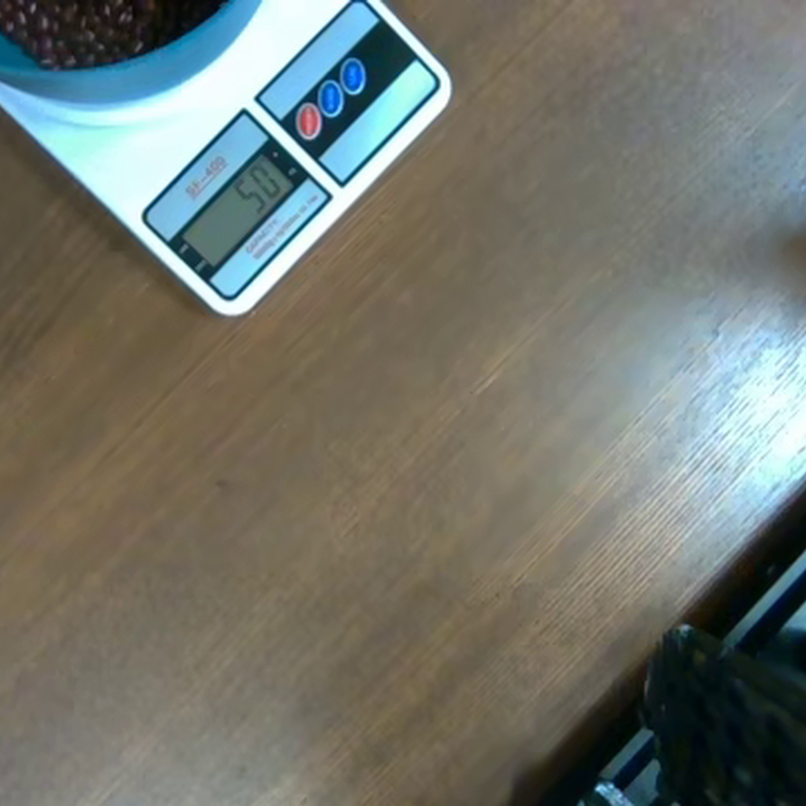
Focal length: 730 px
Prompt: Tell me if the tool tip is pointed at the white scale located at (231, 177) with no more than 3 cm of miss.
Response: No

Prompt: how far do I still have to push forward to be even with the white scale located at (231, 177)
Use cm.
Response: Along the gripper's pointing direction, the white scale located at (231, 177) lies ahead of the fingertips by 26.6 cm.

